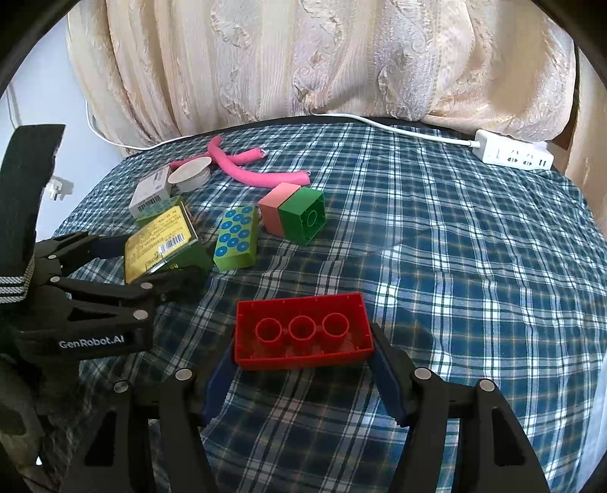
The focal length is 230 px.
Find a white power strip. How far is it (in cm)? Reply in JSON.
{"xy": [489, 154], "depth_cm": 22.3}
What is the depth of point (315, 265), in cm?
15.6
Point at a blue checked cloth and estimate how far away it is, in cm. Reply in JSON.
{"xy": [477, 266], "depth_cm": 14.0}
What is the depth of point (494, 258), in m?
0.14
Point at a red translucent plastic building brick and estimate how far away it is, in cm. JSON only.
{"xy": [315, 331], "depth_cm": 10.4}
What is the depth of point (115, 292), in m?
0.09
